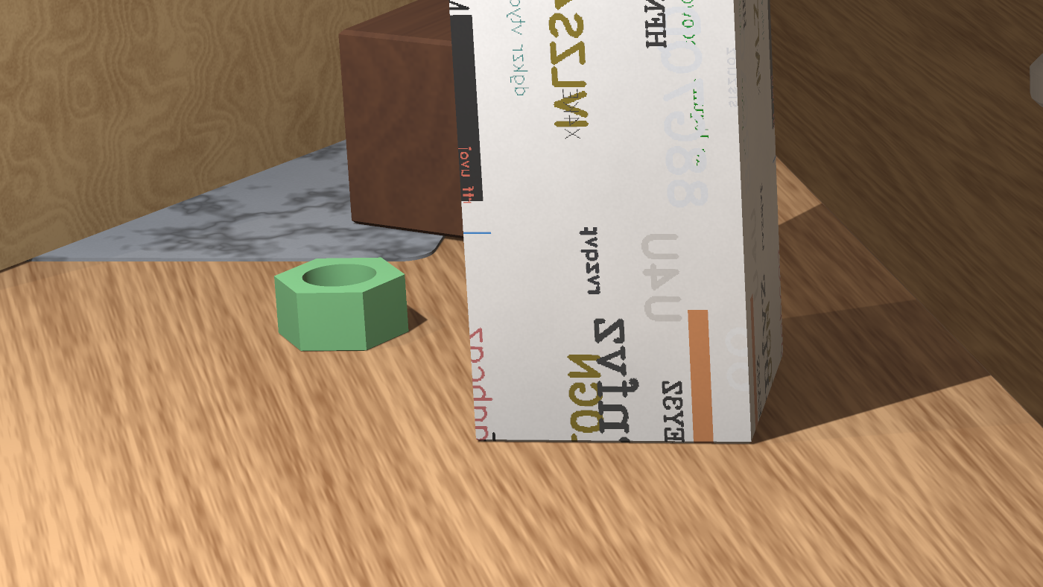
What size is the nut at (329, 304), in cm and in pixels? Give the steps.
Real span ≈ 3.6 cm
Edge pixels: (276, 306), (406, 302)
Apparent span = √((406 - 276)² + (306 - 302)²) = 130 px
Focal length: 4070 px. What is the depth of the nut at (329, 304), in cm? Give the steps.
Distance = focal length × real span / apparent span = 4070 × 3.6 / 130 = 112.7 cm
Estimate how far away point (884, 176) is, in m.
4.05
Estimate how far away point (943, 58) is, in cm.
448.4
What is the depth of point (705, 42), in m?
1.00
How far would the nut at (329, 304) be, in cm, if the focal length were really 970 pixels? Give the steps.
Distance = focal length × real span / apparent span = 970 × 3.6 / 130 = 26.9 cm
